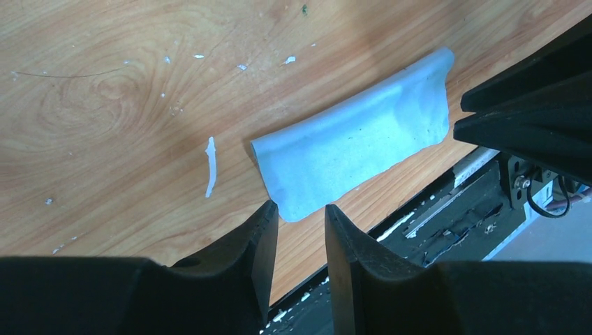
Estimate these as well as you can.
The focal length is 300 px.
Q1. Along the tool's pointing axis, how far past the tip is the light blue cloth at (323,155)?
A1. That'd be 4.6 centimeters.

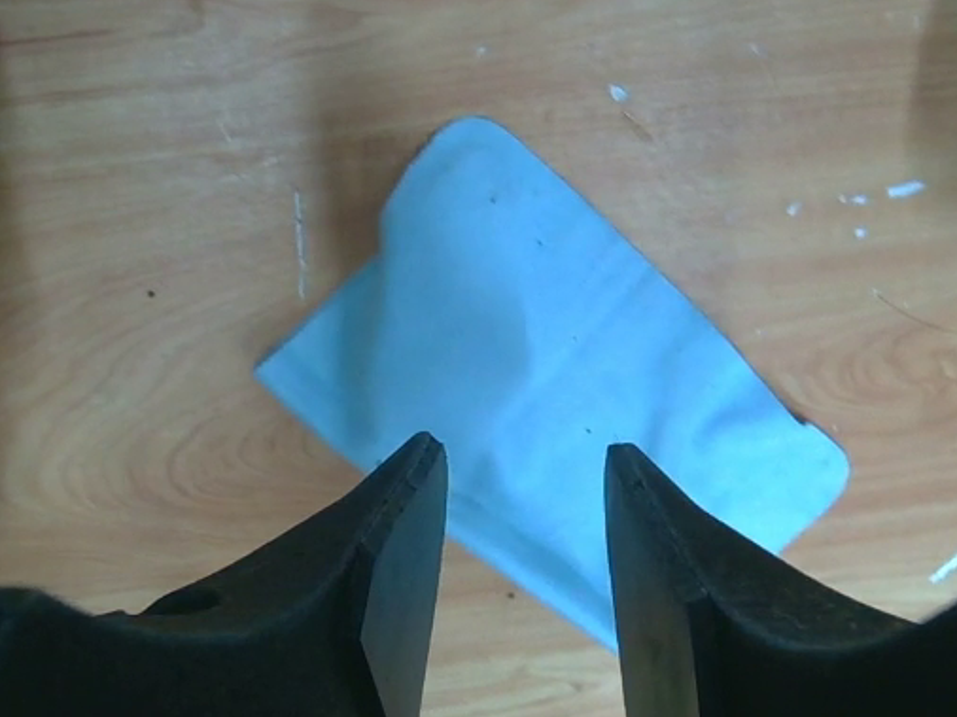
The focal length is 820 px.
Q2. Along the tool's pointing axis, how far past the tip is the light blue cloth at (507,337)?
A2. That'd be 3.6 centimeters.

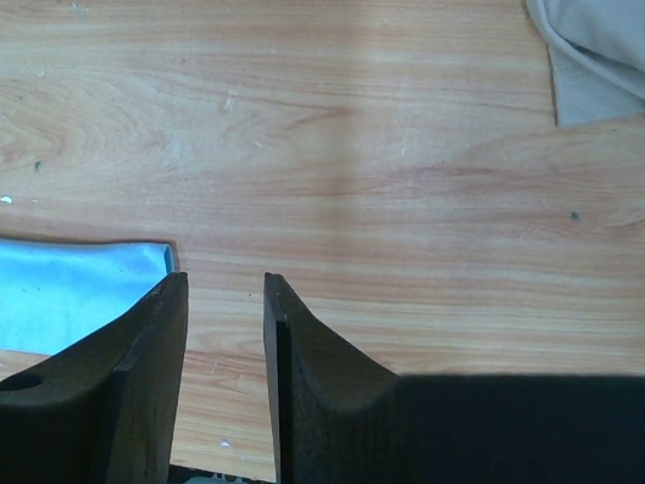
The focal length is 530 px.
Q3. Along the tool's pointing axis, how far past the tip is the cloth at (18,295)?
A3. That'd be 6.0 centimeters.

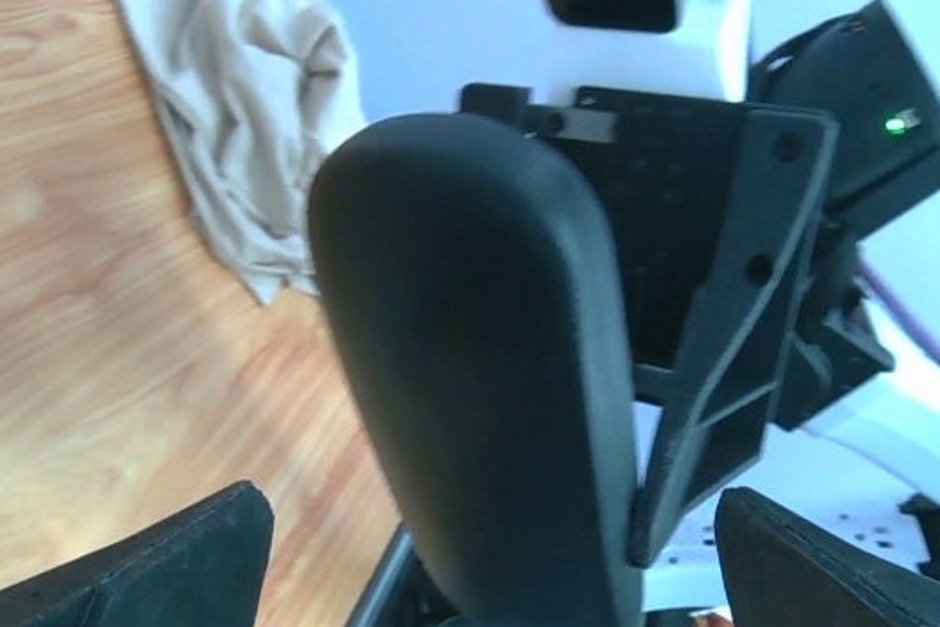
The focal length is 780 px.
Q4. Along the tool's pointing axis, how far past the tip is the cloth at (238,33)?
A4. That'd be 37.4 centimeters.

